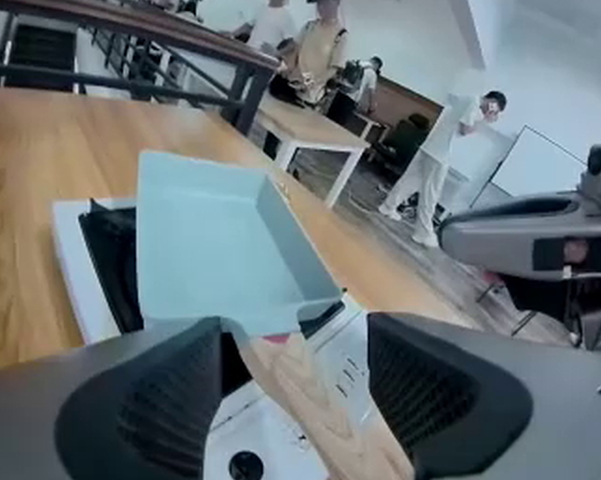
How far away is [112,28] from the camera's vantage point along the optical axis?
551mm

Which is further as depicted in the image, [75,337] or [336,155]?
[336,155]

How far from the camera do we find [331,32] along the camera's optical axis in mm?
1661

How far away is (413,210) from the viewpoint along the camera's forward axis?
11.172 feet

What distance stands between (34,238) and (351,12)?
18.120ft

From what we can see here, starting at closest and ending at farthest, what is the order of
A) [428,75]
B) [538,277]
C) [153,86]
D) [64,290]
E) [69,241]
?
[538,277] → [69,241] → [64,290] → [153,86] → [428,75]

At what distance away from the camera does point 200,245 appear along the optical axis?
0.867ft

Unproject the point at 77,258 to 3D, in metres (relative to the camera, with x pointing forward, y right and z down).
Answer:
(0.210, -0.193, 0.024)

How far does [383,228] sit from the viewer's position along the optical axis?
274.6 centimetres

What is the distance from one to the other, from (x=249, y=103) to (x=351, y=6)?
4.61 meters

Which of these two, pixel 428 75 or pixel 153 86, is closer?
pixel 153 86

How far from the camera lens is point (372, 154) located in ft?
14.69

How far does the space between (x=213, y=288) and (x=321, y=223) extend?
42.0 cm

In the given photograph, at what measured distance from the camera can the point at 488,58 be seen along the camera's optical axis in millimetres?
2696

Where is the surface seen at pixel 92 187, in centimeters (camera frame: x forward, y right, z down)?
(37.4, -32.6, -7.0)

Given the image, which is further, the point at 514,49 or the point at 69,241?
the point at 514,49

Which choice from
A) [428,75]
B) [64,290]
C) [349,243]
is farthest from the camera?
[428,75]

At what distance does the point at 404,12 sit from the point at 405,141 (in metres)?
2.12

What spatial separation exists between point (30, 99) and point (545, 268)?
0.86 meters

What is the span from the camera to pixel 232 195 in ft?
1.10

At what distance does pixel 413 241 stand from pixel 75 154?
2.90m

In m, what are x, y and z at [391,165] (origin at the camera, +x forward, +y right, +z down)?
(4.221, 1.438, -1.142)

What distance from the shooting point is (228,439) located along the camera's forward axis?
170mm
